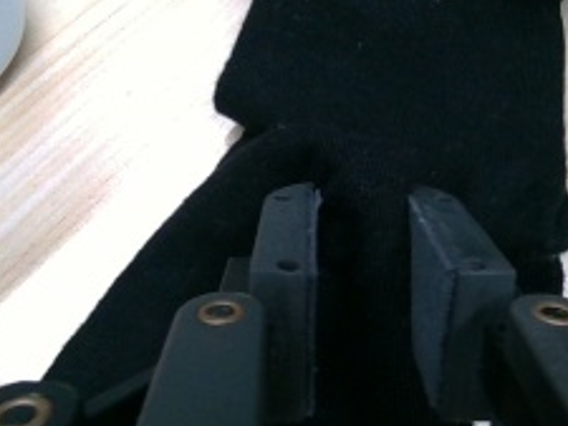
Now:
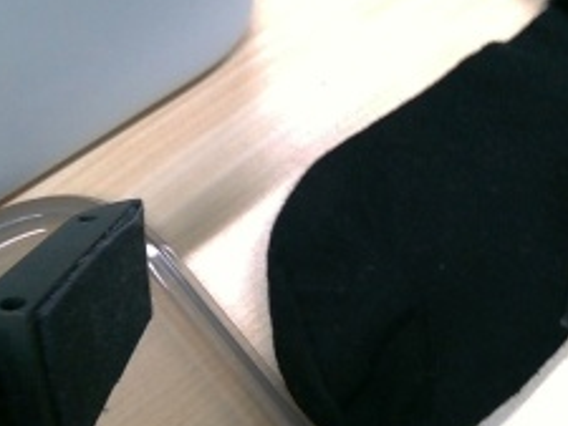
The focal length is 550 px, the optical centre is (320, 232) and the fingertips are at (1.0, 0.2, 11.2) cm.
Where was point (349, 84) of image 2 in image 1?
[161, 90]
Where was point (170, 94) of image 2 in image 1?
out of view
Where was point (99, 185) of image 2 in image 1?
out of view
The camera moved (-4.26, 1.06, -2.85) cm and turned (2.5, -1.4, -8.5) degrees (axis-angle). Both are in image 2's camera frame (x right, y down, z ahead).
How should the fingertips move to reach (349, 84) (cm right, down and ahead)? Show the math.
In image 1: (161, 90)
Lens distortion: small
Corrected for the turn = (161, 90) rotated by (-2.5, 1.4, 8.5) degrees = (198, 96)
Disparity in x = 198 - 349 = -151 px
Pixels from centre = 198 - 320 = -122 px
Depth = (focal length * move right - pixels from centre * move ahead) / disparity = (550 * (-4.26) - (-122) * (-2.85)) / (-151) = (-2343 - 347.7) / (-151) = -2690.7 / (-151) = 17.8 cm
Right of the camera = (x - centre x) * depth / focal length = (349 - 320) * 17.8 / 550 = 0.9 cm
Down from the camera = (y - centre y) * depth / focal length = (84 - 232) * 17.8 / 550 = -4.8 cm
Offset = (right, down, depth) - fingertips = (0.9, -4.8, 17.8) - (1.0, 0.2, 11.2) = (-0.1, -5.0, 6.6) cm
Between the fingers? no
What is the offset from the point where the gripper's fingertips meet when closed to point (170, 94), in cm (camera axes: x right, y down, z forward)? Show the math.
In image 1: out of view, so can't triangulate
Depth by eye ≈ 17.1 cm
Right of the camera = (x - centre x) * depth / focal length = (170 - 320) * 17.1 / 550 = -4.7 cm
Down from the camera = (y - centre y) * depth / focal length = (94 - 232) * 17.1 / 550 = -4.3 cm
Offset = (right, down, depth) - fingertips = (-4.7, -4.3, 17.1) - (1.0, 0.2, 11.2) = (-5.7, -4.5, 5.9) cm
Between the fingers? no
